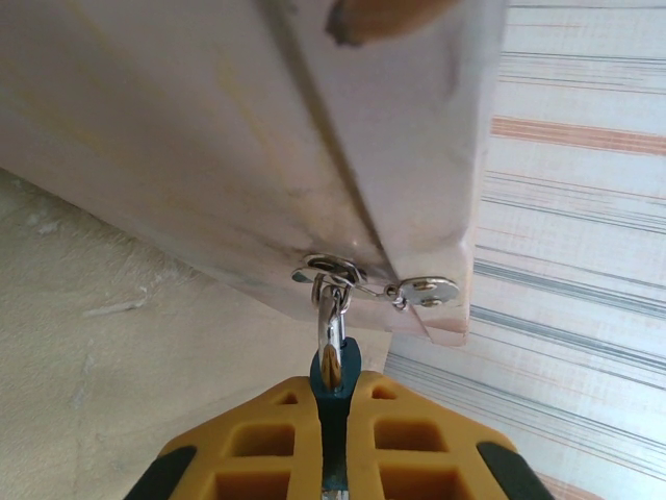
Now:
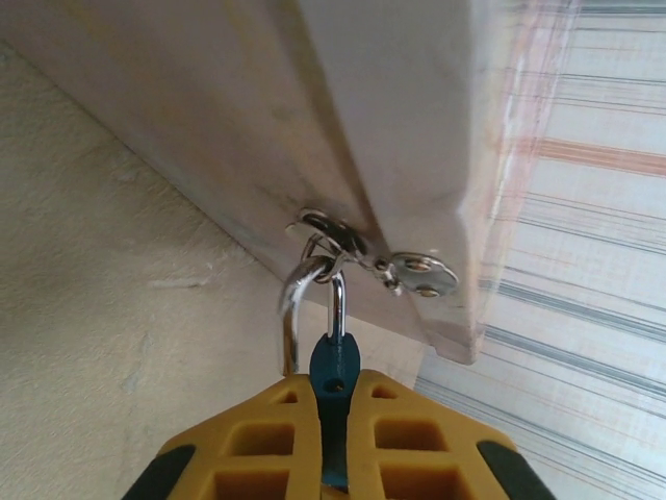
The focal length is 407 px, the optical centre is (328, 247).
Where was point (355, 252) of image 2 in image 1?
moved
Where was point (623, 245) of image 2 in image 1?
[575, 217]
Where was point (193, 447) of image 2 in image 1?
on the gripper
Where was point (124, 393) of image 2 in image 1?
[71, 408]
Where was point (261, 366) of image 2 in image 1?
[210, 367]
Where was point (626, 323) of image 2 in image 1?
[579, 290]
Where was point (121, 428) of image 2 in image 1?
[72, 438]
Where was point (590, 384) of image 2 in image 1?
[548, 349]
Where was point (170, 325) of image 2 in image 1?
[110, 345]
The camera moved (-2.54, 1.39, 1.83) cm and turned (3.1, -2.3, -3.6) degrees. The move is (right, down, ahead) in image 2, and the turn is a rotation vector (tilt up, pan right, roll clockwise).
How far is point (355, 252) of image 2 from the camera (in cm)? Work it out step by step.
In image 1: it moved, so can't triangulate
Depth by eye ≈ 7.6 cm
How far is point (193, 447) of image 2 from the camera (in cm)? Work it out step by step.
In image 1: it moves with the camera, so can't triangulate
Depth by eye ≈ 6.3 cm
